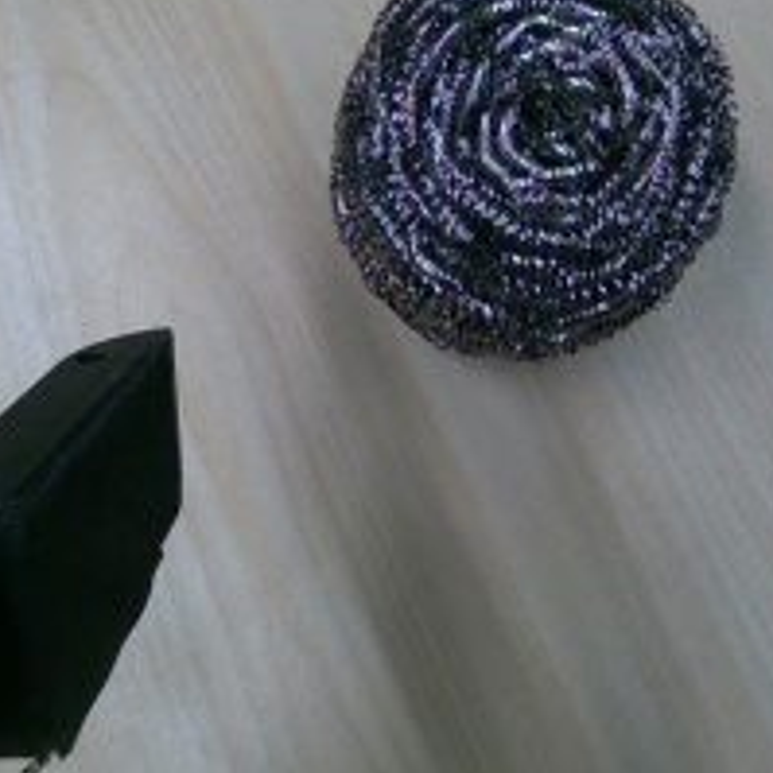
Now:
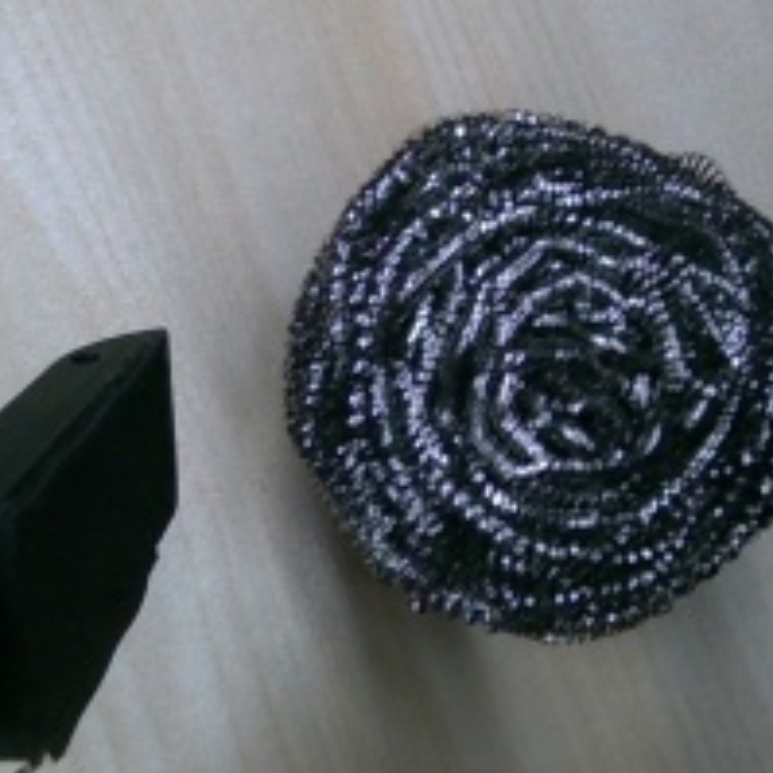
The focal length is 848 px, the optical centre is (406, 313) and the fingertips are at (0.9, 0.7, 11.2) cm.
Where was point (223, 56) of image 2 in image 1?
out of view
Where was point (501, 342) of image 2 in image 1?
[499, 91]
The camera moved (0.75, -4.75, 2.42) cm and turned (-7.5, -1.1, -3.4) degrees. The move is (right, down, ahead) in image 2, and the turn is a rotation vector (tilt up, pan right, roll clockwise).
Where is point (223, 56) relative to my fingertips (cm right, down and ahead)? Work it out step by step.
Same point in image 1: out of view, so can't triangulate
Depth by eye ≈ 12.7 cm
Right of the camera = (x − centre x) × depth / focal length = (223 − 406) × 12.7 / 848 = -2.7 cm
Down from the camera = (y − centre y) × depth / focal length = (56 − 313) × 12.7 / 848 = -3.8 cm
Offset = (right, down, depth) − fingertips = (-2.7, -3.8, 12.7) − (0.9, 0.7, 11.2) = (-3.6, -4.5, 1.5) cm
If I closed now, would that point be between the fingertips? no
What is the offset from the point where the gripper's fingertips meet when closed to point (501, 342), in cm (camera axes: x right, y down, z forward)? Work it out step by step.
Same point in image 1: (499, 91)
Lens distortion: small
Without the rotation = (499, 91) rotated by (7.5, 1.1, 3.4) degrees = (537, -26)
Parallax in y = -26 − 342 = -368 px
Pixels from centre = -26 − 313 = -339 px
Depth = (focal length × move down − pixels from centre × move ahead) / parallax = (848 × (-4.75) − (-339) × 2.42) / (-368) = (-4028 − (-820.38)) / (-368) = -3207.62 / (-368) = 8.7 cm
Right of the camera = (x − centre x) × depth / focal length = (501 − 406) × 8.7 / 848 = 1.0 cm
Down from the camera = (y − centre y) × depth / focal length = (342 − 313) × 8.7 / 848 = 0.3 cm
Offset = (right, down, depth) − fingertips = (1.0, 0.3, 8.7) − (0.9, 0.7, 11.2) = (0.1, -0.4, -2.5) cm
If I closed now, would that point be between the fingertips? maybe
